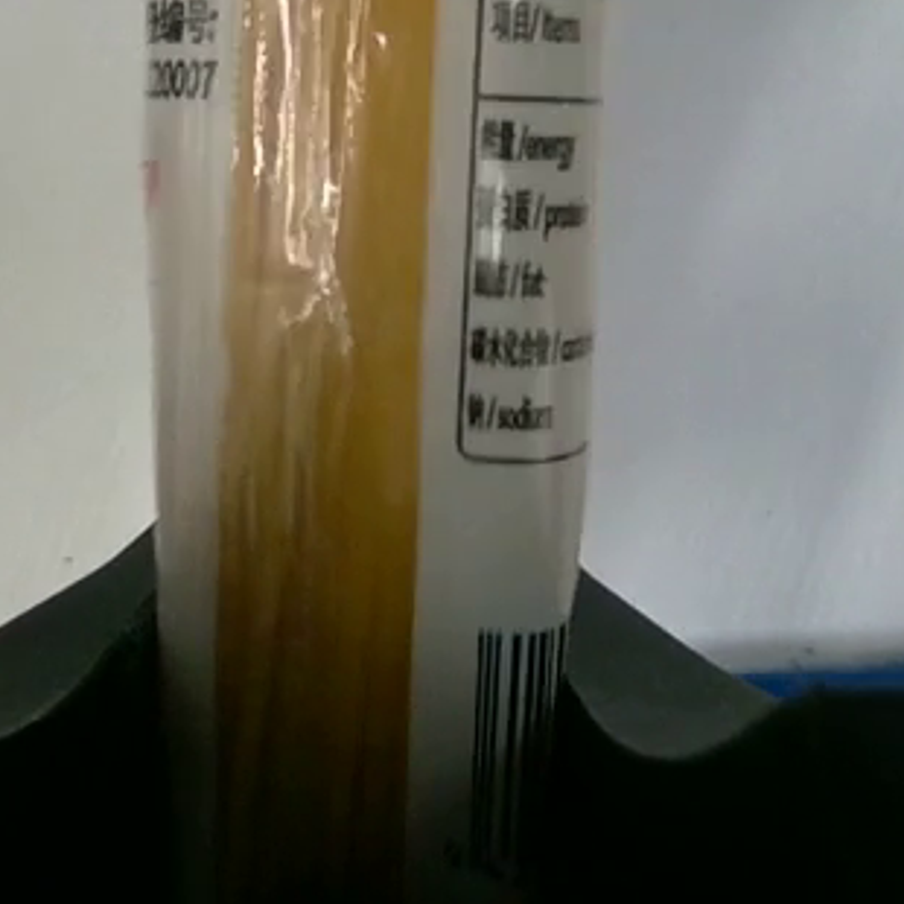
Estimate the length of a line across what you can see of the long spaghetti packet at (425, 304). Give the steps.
Actual size ~ 3.0 cm
Opposite edges: (156, 290), (593, 314)
Size in pixels = sqrt((593 - 156)**2 + (314 - 290)**2) = 438 px
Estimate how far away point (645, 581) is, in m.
0.315
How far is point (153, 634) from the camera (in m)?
0.091
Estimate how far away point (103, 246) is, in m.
0.346
